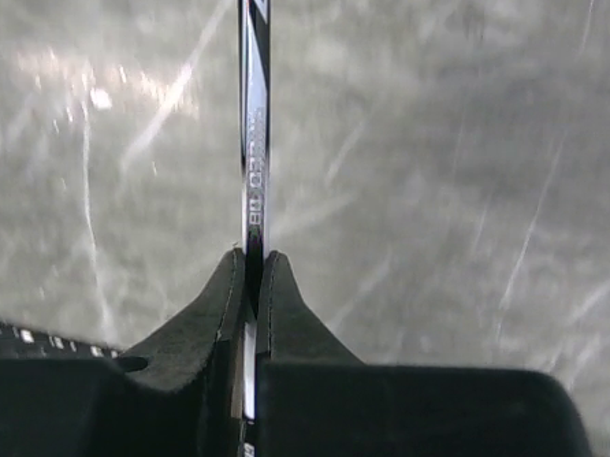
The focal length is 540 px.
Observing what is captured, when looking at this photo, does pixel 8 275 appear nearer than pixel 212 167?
No

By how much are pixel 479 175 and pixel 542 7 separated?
0.072 metres

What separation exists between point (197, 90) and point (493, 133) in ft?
0.419

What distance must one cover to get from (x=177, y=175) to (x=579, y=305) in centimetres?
20.2

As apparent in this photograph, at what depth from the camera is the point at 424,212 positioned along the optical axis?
0.248 metres

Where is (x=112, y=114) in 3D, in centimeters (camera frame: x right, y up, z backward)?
(-8.5, 5.1, -23.2)

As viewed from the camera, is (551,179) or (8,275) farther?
(8,275)

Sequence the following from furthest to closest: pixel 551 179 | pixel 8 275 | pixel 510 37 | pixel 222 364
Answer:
pixel 8 275
pixel 551 179
pixel 510 37
pixel 222 364

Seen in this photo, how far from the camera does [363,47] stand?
217 millimetres

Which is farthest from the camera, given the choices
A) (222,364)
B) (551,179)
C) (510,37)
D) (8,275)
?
(8,275)

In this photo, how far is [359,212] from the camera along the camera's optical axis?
249 mm

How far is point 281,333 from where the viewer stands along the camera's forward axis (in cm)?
8.9

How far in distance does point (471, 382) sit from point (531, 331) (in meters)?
0.265

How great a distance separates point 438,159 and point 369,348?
0.344ft

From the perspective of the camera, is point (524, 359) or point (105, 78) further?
point (524, 359)

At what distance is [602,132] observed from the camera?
230mm

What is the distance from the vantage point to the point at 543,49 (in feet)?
0.710

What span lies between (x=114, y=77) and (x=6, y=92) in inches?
2.01

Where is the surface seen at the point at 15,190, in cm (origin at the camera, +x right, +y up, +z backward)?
(-13.9, 1.8, -24.9)

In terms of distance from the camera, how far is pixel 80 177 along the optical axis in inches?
9.65

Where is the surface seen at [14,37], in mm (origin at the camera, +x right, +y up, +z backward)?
(-124, 82, -218)

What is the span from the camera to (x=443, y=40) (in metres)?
0.215

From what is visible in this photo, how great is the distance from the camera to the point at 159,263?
0.264m
